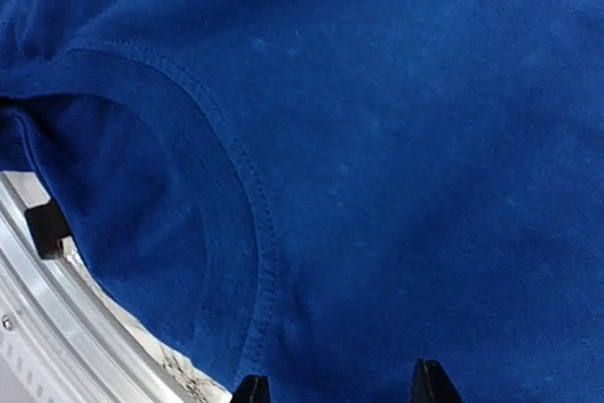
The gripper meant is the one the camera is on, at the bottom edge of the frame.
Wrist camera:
[INFO] Vertical direction from the tool axis to the blue cloth seen at (353, 130) in wrist view: Up.
[INFO] the blue cloth seen at (353, 130) sideways distance from gripper: Right 7mm.
[INFO] the blue cloth seen at (353, 130) distance from viewpoint: 119mm.
